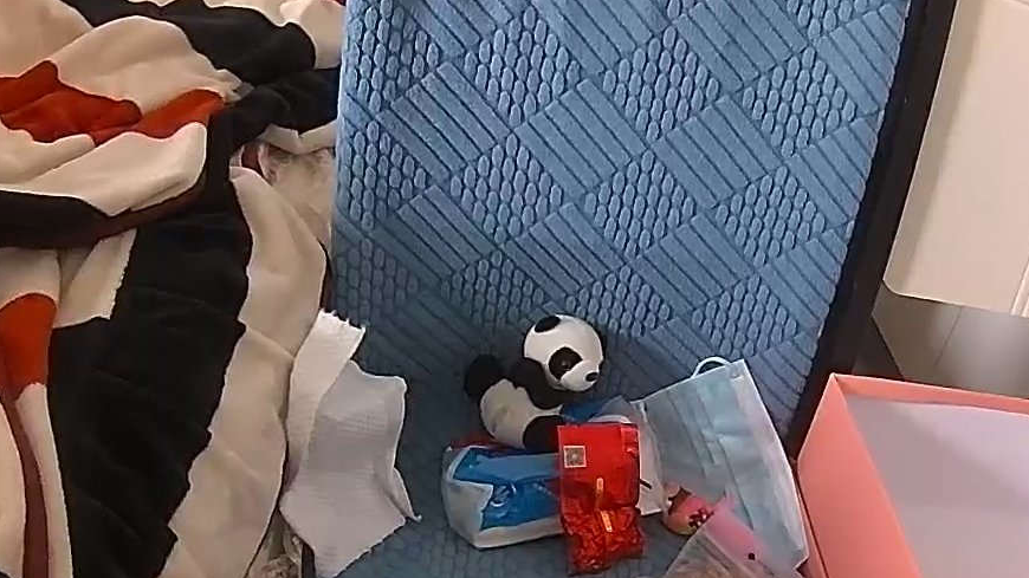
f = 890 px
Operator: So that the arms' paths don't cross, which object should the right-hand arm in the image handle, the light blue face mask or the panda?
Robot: the light blue face mask
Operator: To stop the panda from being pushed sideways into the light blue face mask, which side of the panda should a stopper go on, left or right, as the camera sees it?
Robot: right
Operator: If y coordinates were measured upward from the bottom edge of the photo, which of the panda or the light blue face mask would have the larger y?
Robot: the panda
